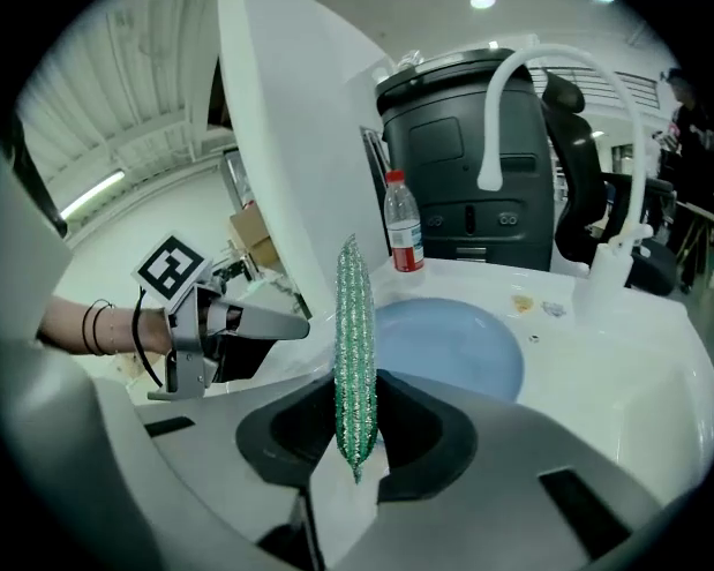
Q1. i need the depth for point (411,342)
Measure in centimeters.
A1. I'd say 26.8 cm.

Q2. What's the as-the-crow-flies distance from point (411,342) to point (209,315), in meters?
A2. Close to 0.271 m.

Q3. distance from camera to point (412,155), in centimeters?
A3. Around 47.1 cm.

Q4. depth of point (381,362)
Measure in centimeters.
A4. It's roughly 25.0 cm from the lens.

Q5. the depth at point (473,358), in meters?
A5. I'd estimate 0.204 m.

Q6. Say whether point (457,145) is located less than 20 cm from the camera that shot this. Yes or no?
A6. No.

